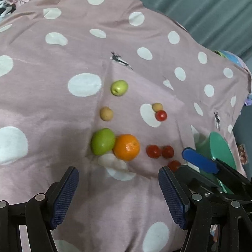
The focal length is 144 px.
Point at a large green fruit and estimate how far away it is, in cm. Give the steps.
Position in the image: (102, 144)
Endpoints: (97, 131), (107, 152)
Size in pixels = sqrt((107 - 97)^2 + (152 - 131)^2) = 23 px
True size: about 3.7 cm
Depth = focal length * true size / size in pixels = 144 * 3.7 / 23 = 23.2 cm
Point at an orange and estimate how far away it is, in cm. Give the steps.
Position in the image: (126, 150)
Endpoints: (123, 160), (131, 134)
Size in pixels = sqrt((131 - 123)^2 + (160 - 134)^2) = 27 px
True size: about 4.6 cm
Depth = focal length * true size / size in pixels = 144 * 4.6 / 27 = 24.5 cm
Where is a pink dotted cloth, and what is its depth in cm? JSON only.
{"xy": [32, 110], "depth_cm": 20.1}
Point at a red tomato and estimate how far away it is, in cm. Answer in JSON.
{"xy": [161, 116], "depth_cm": 35.8}
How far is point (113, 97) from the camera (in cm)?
32.4
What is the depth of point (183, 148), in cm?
34.5
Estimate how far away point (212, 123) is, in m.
0.597
